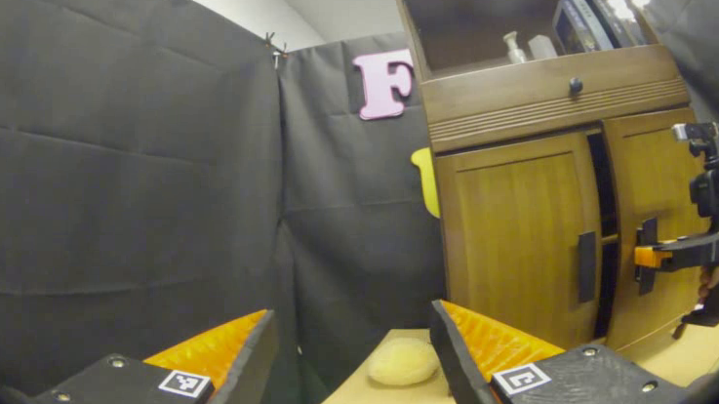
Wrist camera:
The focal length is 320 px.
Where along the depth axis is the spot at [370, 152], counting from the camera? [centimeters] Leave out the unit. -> 126.3
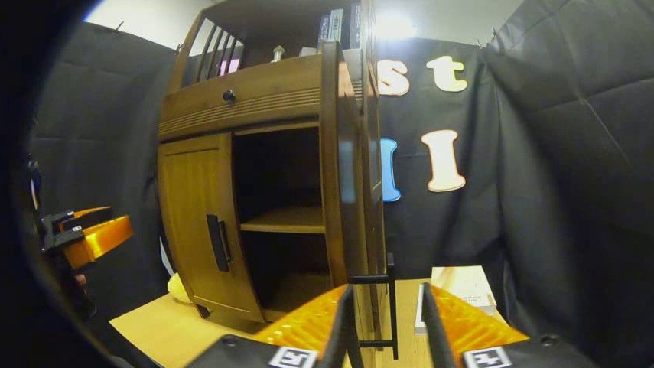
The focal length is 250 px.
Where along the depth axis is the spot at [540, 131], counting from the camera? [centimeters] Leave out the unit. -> 59.0
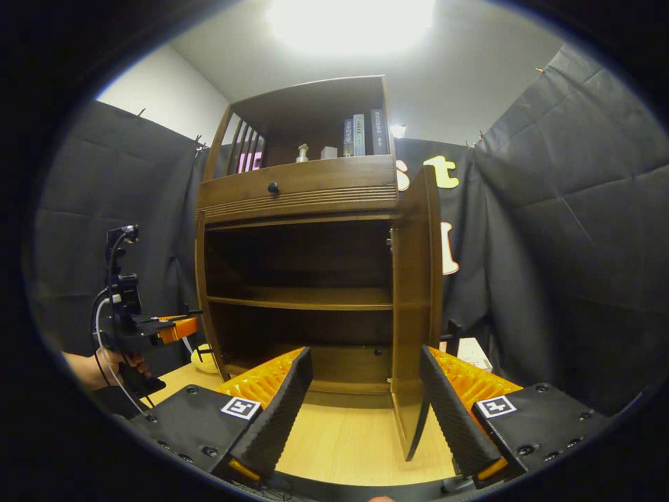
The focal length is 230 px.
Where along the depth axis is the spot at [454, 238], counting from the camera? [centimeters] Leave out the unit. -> 109.3
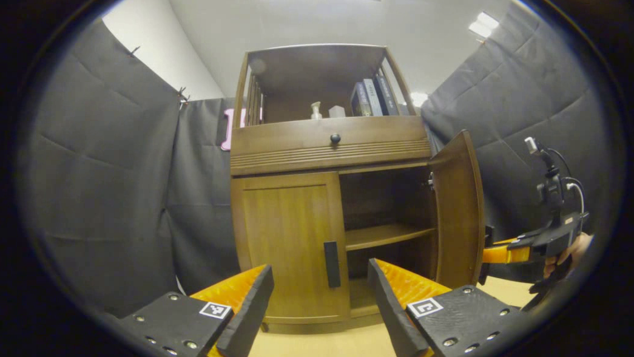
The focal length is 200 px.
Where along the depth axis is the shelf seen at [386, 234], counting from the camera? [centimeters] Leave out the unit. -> 59.7
